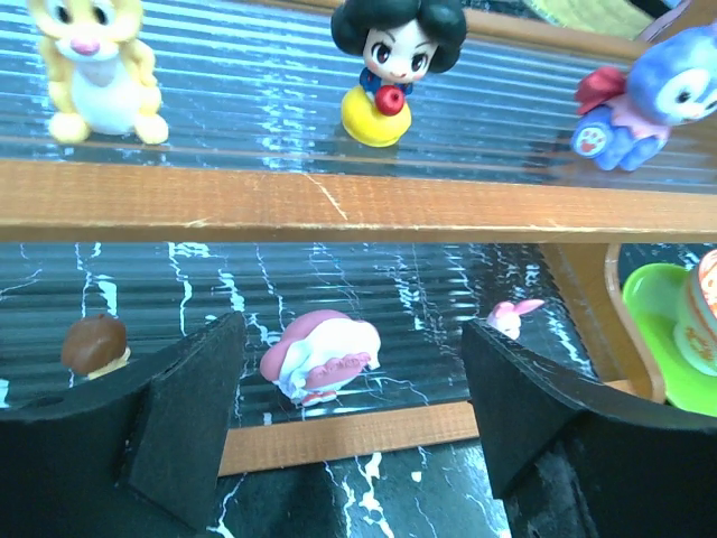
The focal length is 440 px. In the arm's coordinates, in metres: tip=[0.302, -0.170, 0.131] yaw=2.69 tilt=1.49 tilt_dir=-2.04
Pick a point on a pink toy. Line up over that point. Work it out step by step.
Pink toy: pixel (322, 358)
Where the gripper would land: (323, 388)
Error right in the picture: about -0.003 m
Error up in the picture: about 0.010 m
Picture right, in the arm's axes = (cos(yaw), sin(yaw)) = (cos(2.69), sin(2.69)) = (-0.900, 0.436)
Picture up, in the arm's axes = (-sin(yaw), cos(yaw)) = (-0.436, -0.900)
Move = error right * picture right + error up * picture up = -0.003 * (-0.900, 0.436) + 0.010 * (-0.436, -0.900) = (-0.002, -0.010) m
Target = tip + move = (0.302, -0.170) + (-0.002, -0.010) = (0.300, -0.180) m
Length of the move = sqrt((-0.002)^2 + (-0.010)^2) = 0.010 m
Already lined up (within 0.02 m)? 0.010 < 0.02, so yes
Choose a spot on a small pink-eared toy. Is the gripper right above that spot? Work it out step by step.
Small pink-eared toy: pixel (513, 317)
Where the gripper would land: (323, 388)
Error right in the picture: about 0.106 m
Error up in the picture: about 0.052 m
Picture right, in the arm's axes = (cos(yaw), sin(yaw)) = (cos(2.69), sin(2.69)) = (-0.900, 0.436)
Picture up, in the arm's axes = (-sin(yaw), cos(yaw)) = (-0.436, -0.900)
Move = error right * picture right + error up * picture up = 0.106 * (-0.900, 0.436) + 0.052 * (-0.436, -0.900) = (-0.118, -0.001) m
Target = tip + move = (0.302, -0.170) + (-0.118, -0.001) = (0.184, -0.171) m
Length of the move = sqrt((-0.118)^2 + (-0.001)^2) = 0.118 m
Lined up (within 0.02 m)? 0.118 >= 0.02, so no
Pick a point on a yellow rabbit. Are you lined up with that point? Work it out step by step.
Yellow rabbit: pixel (95, 68)
Where the gripper would land: (323, 388)
Error right in the picture: about -0.081 m
Error up in the picture: about 0.033 m
Picture right, in the arm's axes = (cos(yaw), sin(yaw)) = (cos(2.69), sin(2.69)) = (-0.900, 0.436)
Picture up, in the arm's axes = (-sin(yaw), cos(yaw)) = (-0.436, -0.900)
Move = error right * picture right + error up * picture up = -0.081 * (-0.900, 0.436) + 0.033 * (-0.436, -0.900) = (0.059, -0.065) m
Target = tip + move = (0.302, -0.170) + (0.059, -0.065) = (0.361, -0.235) m
Length of the move = sqrt(0.059^2 + (-0.065)^2) = 0.088 m
Lined up (within 0.02 m)? 0.088 >= 0.02, so no
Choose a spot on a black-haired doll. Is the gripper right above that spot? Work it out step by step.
Black-haired doll: pixel (399, 56)
Where the gripper would land: (323, 388)
Error right in the picture: about -0.003 m
Error up in the picture: about 0.054 m
Picture right, in the arm's axes = (cos(yaw), sin(yaw)) = (cos(2.69), sin(2.69)) = (-0.900, 0.436)
Picture up, in the arm's axes = (-sin(yaw), cos(yaw)) = (-0.436, -0.900)
Move = error right * picture right + error up * picture up = -0.003 * (-0.900, 0.436) + 0.054 * (-0.436, -0.900) = (-0.021, -0.050) m
Target = tip + move = (0.302, -0.170) + (-0.021, -0.050) = (0.281, -0.220) m
Length of the move = sqrt((-0.021)^2 + (-0.050)^2) = 0.054 m
Lined up (within 0.02 m)? 0.054 >= 0.02, so no
